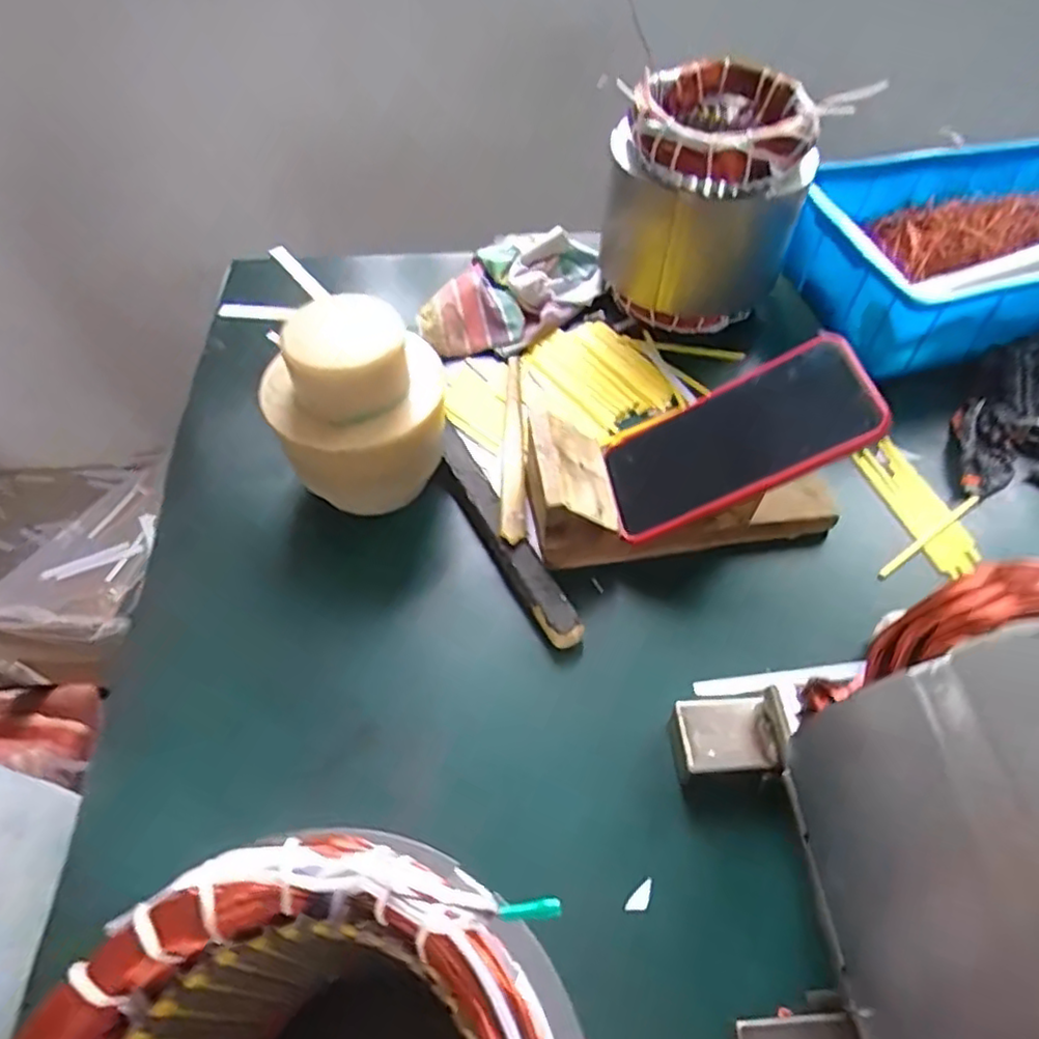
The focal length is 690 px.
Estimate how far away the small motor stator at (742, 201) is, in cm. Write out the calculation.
Endpoints: (618, 86), (886, 86)
Actual size ≈ 22.7 cm
Apparent size = 886 − 618 = 268 px
Distance from the camera = focal length × actual size ÷ apparent size = 690 × 22.7 ÷ 268 = 58.4 cm
